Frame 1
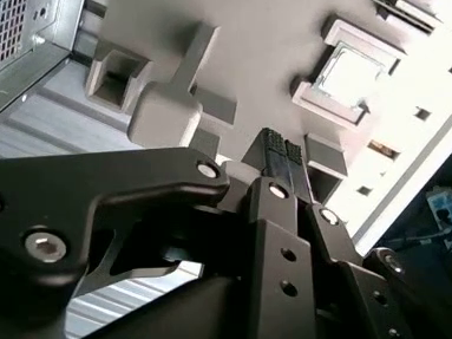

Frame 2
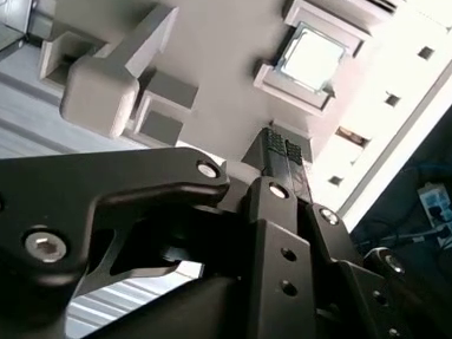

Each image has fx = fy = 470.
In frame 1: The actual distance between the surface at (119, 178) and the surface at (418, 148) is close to three hundred thirty-three millimetres.
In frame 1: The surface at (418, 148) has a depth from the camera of three hundred seventy-eight millimetres.
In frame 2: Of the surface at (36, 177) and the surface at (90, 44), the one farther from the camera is the surface at (90, 44).
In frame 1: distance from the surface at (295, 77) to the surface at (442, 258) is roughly one thousand three hundred eight millimetres
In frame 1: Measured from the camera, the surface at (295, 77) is three hundred forty-nine millimetres away.
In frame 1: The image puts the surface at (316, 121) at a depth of three hundred sixty-five millimetres.
